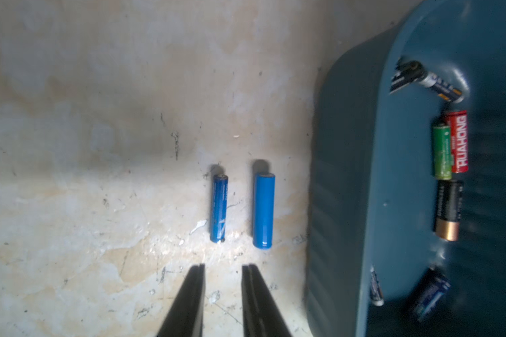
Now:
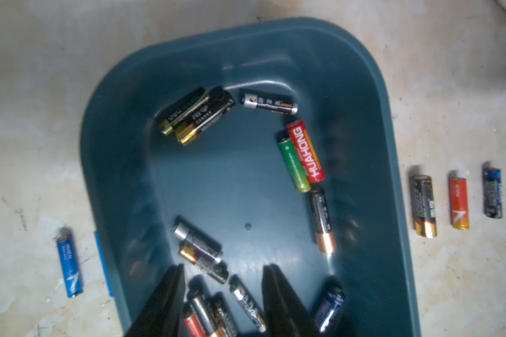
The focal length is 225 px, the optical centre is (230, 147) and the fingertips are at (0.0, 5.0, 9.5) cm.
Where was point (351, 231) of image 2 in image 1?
[475, 225]
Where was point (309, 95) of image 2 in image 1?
[479, 88]
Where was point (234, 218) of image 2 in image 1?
[377, 191]
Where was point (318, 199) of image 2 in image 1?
[458, 188]
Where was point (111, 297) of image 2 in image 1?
[253, 248]
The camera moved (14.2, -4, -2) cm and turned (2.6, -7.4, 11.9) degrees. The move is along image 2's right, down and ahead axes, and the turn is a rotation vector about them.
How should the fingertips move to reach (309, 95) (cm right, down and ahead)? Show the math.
In image 1: (479, 88)
Lens distortion: small
Without the rotation = (479, 88) rotated by (-2.6, 7.4, -11.9) degrees = (528, 29)
Parallax in x = 528 - 309 = 219 px
Pixels from centre = 528 - 230 = 298 px
Depth = (focal length * move right - pixels from centre * move ahead) / parallax = (225 * 14.2 - 298 * (-2)) / 219 = (3195 - (-596)) / 219 = 3791 / 219 = 17.3 cm
Right of the camera ≈ 6.1 cm
Down from the camera ≈ -3.8 cm
From the fingertips = (right, down, depth) - fingertips = (6.1, -3.8, 17.3) - (0.0, 5.0, 9.5) = (6.1, -8.8, 7.8) cm
Is that point where the fingertips would close? no
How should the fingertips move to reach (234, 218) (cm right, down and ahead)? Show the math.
In image 1: (377, 191)
Lens distortion: small
Without the rotation = (377, 191) rotated by (-2.6, 7.4, -11.9) degrees = (432, 169)
Parallax in x = 432 - 234 = 198 px
Pixels from centre = 432 - 230 = 202 px
Depth = (focal length * move right - pixels from centre * move ahead) / parallax = (225 * 14.2 - 202 * (-2)) / 198 = (3195 - (-404)) / 198 = 3599 / 198 = 18.2 cm
Right of the camera ≈ 0.3 cm
Down from the camera ≈ 5.3 cm
From the fingertips = (right, down, depth) - fingertips = (0.3, 5.3, 18.2) - (0.0, 5.0, 9.5) = (0.3, 0.3, 8.7) cm
Is that point where the fingertips would close? no
